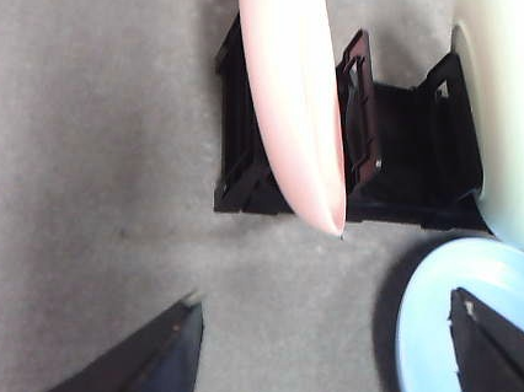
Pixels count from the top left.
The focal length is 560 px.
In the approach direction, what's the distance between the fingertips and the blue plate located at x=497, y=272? 0.266 m forward.
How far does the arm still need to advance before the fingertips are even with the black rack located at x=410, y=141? Looks like 0.328 m.
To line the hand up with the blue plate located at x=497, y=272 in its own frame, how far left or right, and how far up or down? The gripper should go 0.127 m to the right and 0.148 m down.
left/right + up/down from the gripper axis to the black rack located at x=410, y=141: The sideways and vertical offset from the gripper's axis to the black rack located at x=410, y=141 is 0.065 m to the right and 0.063 m down.
